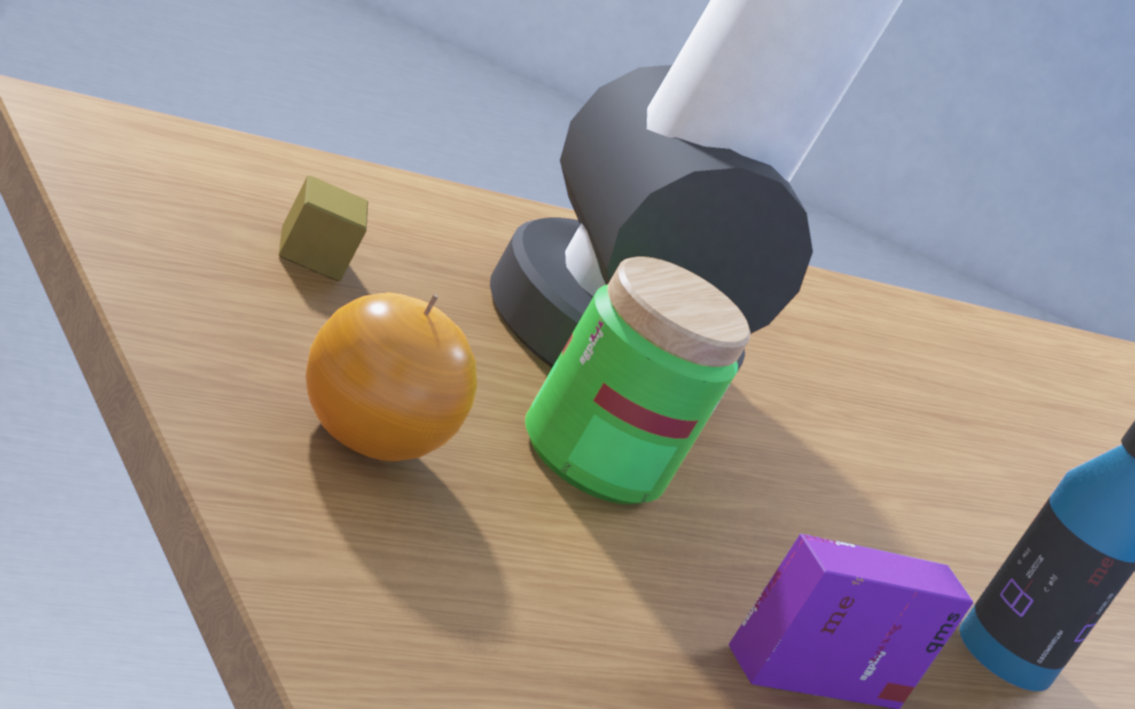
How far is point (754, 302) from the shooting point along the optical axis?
1.257 metres

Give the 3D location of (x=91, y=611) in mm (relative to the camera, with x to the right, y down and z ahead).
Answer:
(-471, 255, 2413)

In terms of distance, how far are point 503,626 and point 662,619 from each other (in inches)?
3.89

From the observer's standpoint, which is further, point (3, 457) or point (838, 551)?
point (3, 457)

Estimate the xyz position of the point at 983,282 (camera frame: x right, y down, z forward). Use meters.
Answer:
(0.782, -0.136, 4.576)

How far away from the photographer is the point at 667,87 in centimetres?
124.9

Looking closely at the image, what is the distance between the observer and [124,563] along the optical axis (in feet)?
8.230

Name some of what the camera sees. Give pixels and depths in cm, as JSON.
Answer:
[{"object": "cube", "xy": [324, 228], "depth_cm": 121.0}, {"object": "box", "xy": [849, 622], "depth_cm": 108.6}]

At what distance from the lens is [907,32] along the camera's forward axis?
4.321 m

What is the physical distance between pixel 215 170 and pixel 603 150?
20.2cm

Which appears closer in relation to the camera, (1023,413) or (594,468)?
(594,468)

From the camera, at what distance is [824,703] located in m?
1.107

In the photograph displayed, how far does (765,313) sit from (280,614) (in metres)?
0.392

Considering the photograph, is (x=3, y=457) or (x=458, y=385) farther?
(x=3, y=457)

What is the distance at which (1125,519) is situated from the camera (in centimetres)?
117.3

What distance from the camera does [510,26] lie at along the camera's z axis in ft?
13.998

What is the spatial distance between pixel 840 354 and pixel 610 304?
35.5 cm

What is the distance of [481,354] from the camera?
4.057 feet
